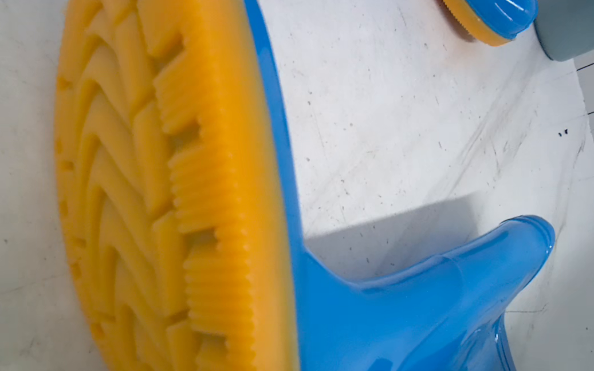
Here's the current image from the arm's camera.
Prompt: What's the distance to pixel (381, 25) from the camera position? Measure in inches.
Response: ~10.4 in

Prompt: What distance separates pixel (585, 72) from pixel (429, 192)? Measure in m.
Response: ~0.506 m

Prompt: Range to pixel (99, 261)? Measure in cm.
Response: ~9.3 cm

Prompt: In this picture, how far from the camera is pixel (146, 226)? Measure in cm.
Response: ~7.1 cm

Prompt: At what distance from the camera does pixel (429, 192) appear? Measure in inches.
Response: ~10.3 in

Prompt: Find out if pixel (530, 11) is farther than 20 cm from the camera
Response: yes

